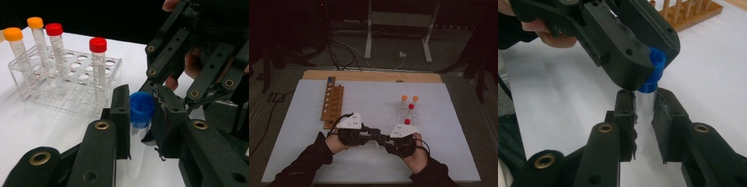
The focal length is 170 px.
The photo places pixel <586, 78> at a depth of 27.3 cm.
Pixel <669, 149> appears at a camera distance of 7.8 cm.
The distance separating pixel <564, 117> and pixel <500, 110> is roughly 105.4 cm.
